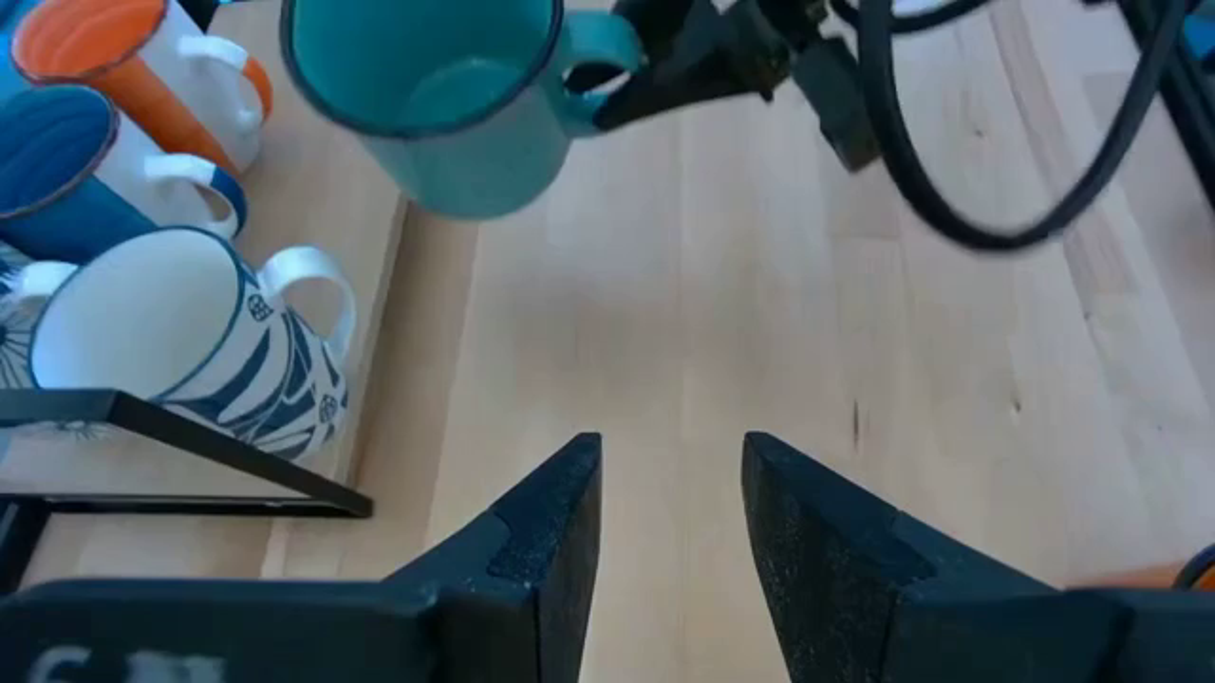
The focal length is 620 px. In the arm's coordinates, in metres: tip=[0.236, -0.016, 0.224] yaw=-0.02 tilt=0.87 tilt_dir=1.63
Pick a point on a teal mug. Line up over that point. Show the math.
Teal mug: at (441, 95)
Going straight down, the gripper lands at: (675, 610)
Error right in the image ≈ -0.094 m
Error up in the image ≈ 0.195 m
Image right, in the arm's axes = (cos(yaw), sin(yaw)) = (cos(-0.02), sin(-0.02)) = (1.000, -0.020)
Image up, in the arm's axes = (-sin(yaw), cos(yaw)) = (0.020, 1.000)
Move = error right × image right + error up × image up = -0.094 × (1.000, -0.020) + 0.195 × (0.020, 1.000) = (-0.090, 0.197) m
New position = tip + move = (0.236, -0.016) + (-0.090, 0.197) = (0.146, 0.181) m
Distance to move = √((-0.090)² + 0.197²) = 0.217 m
Lined up to begin with (within 0.02 m)? 0.217 ≥ 0.02, so no
